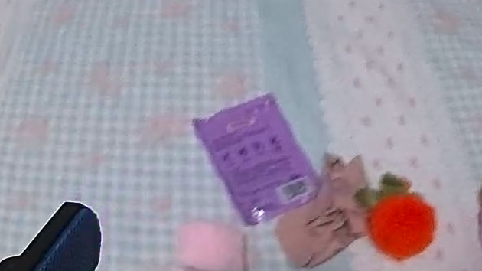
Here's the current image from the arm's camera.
Prompt: Judging by true size rather than image size, which is smaller: the purple packet or the orange pompom?
Response: orange pompom

Prompt: What horizontal direction, left or right, takes the orange pompom to the purple packet in this picture?
Response: left

Prompt: For the orange pompom to reach the purple packet, which vertical direction in the image does it need to move?
Response: up

